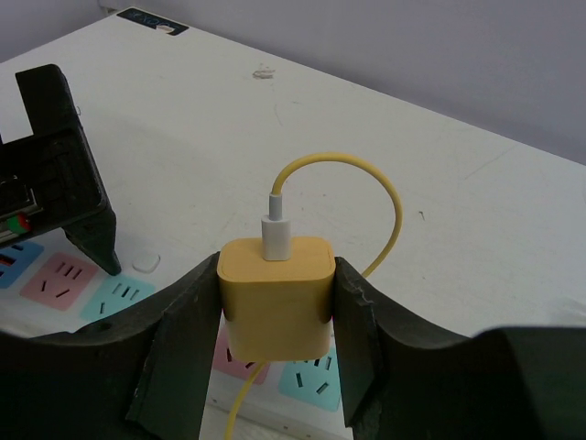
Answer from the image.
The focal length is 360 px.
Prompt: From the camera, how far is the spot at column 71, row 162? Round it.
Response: 17 cm

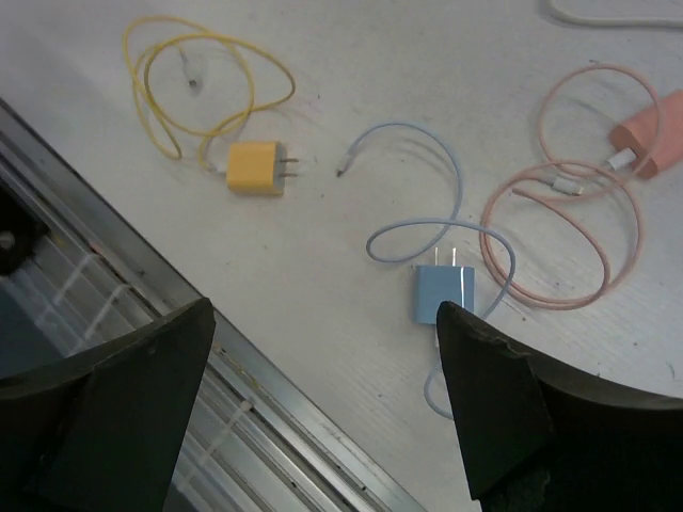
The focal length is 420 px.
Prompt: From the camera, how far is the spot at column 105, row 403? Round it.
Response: 8 cm

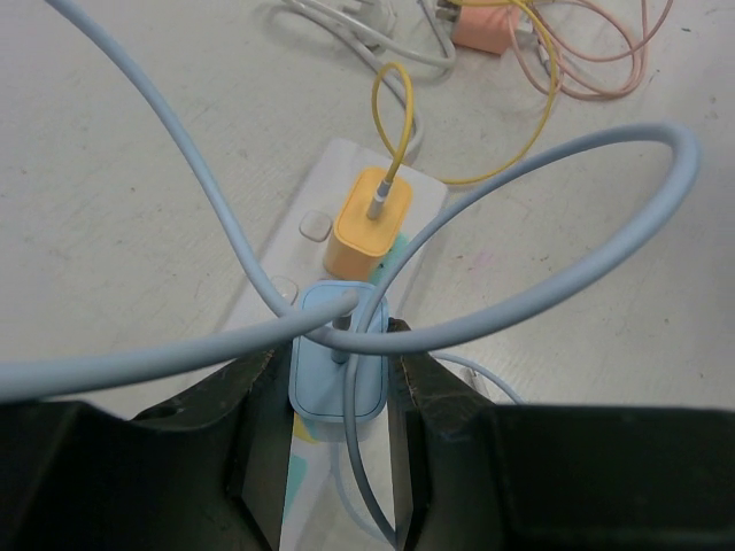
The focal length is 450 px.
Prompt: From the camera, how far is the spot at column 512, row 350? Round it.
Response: 27 cm

